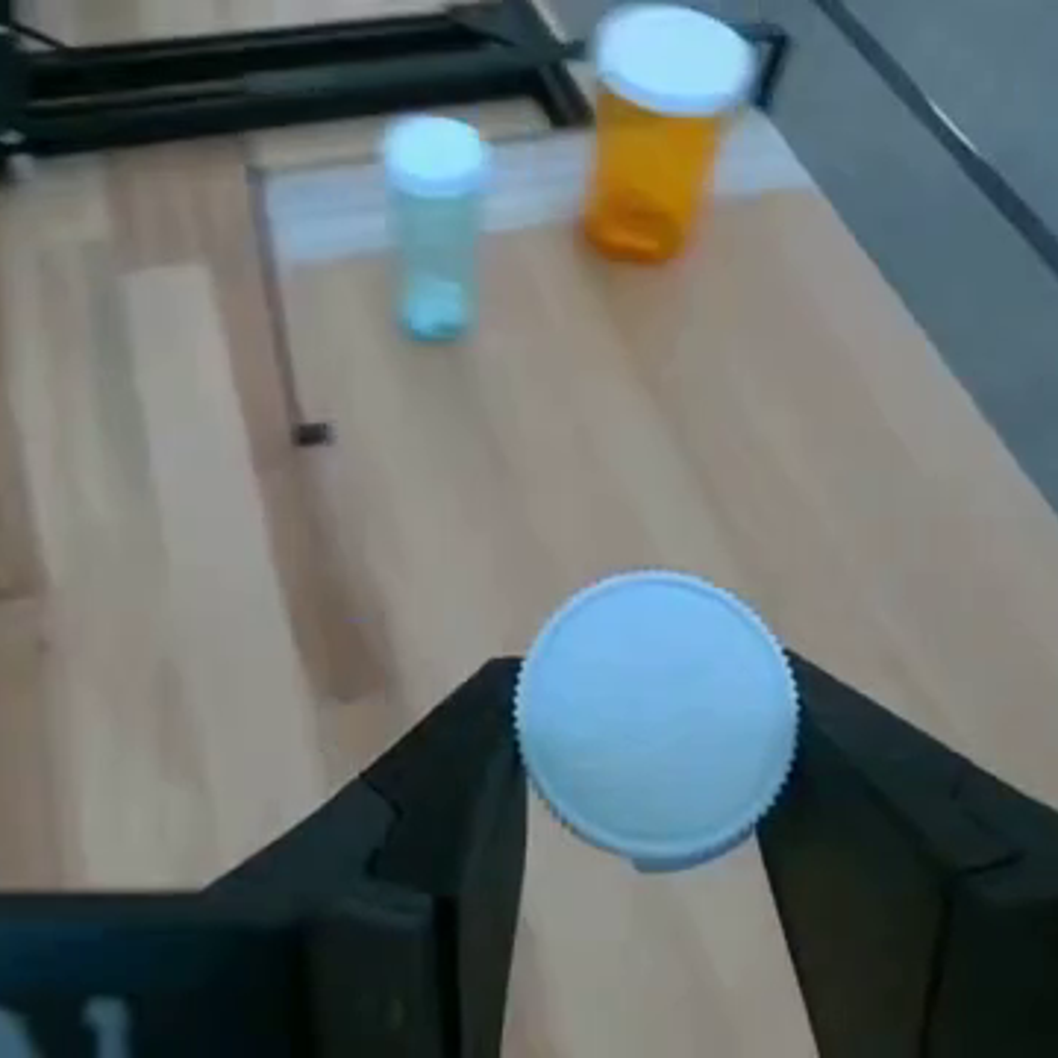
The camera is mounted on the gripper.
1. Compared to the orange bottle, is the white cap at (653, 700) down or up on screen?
down
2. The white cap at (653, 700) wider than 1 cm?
yep
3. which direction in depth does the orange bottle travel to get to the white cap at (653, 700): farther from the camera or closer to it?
closer
